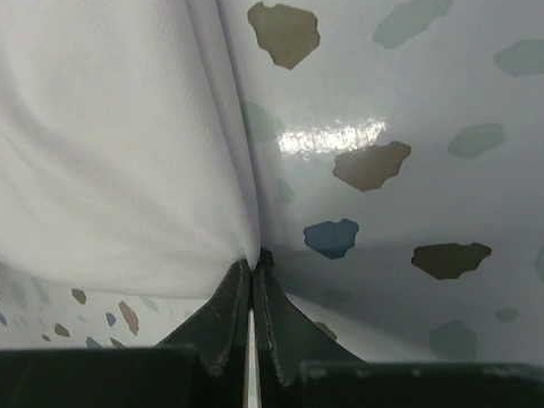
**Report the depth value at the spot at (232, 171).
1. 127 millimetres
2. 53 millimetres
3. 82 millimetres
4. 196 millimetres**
1. 127 millimetres

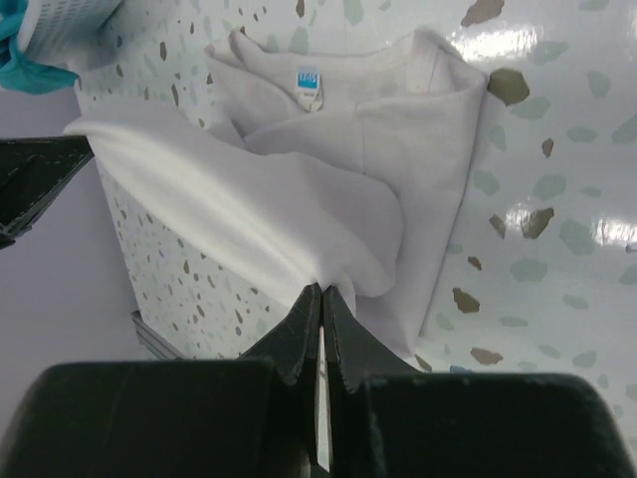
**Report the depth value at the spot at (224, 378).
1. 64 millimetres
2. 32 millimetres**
2. 32 millimetres

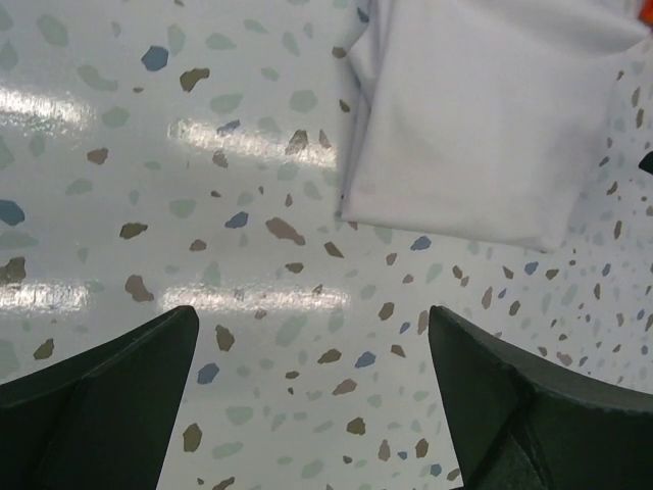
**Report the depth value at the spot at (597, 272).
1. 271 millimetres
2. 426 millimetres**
2. 426 millimetres

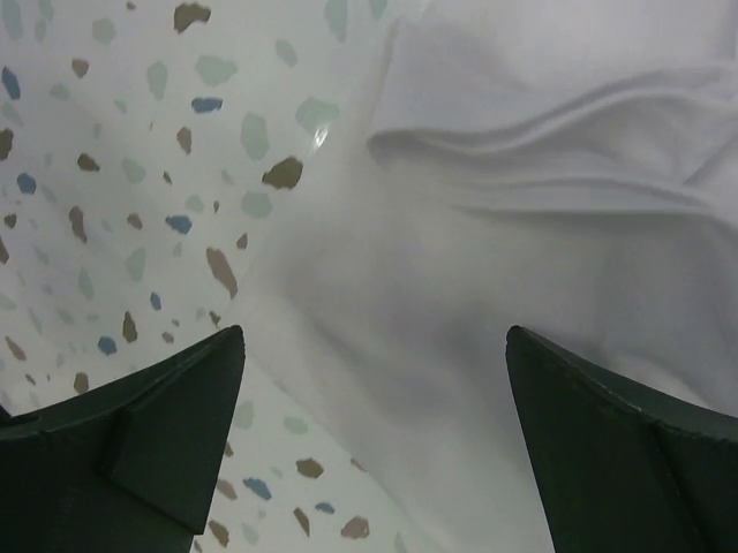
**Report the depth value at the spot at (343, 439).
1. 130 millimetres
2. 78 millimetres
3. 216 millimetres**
3. 216 millimetres

